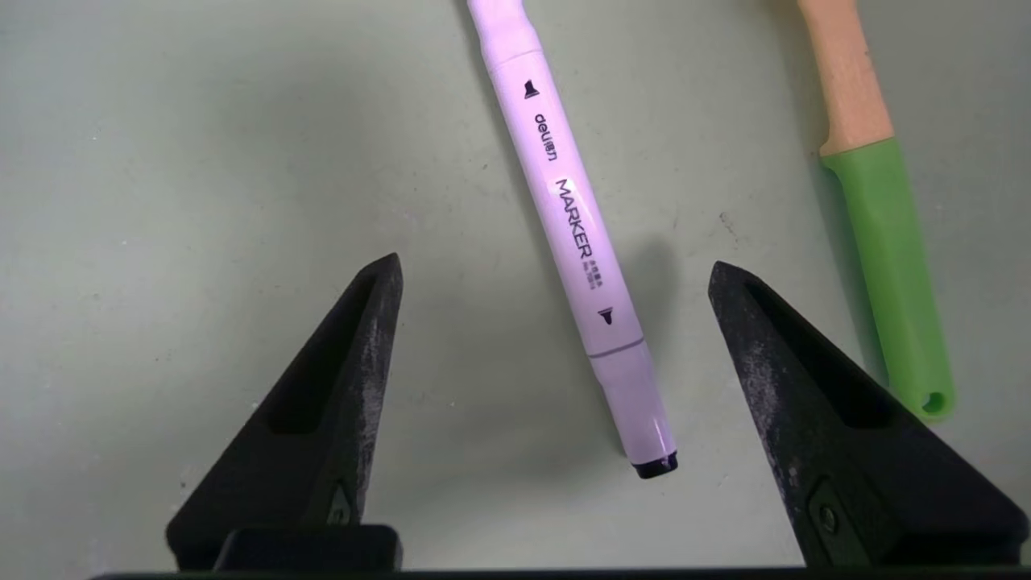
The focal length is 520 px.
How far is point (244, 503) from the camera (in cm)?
6.4
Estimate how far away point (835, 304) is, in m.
0.15
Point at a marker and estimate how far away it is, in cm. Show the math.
Location: (576, 234)
Opposite edges: (548, 243), (604, 223)
Apparent span = √((604 − 548)² + (243 − 223)²) = 59 px
Actual span ≈ 1.5 cm
Depth = focal length × actual span / apparent span = 520 × 1.5 / 59 = 13.2 cm
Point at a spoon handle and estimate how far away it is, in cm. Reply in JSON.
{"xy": [886, 258], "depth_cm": 13.3}
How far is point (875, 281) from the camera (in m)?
0.14
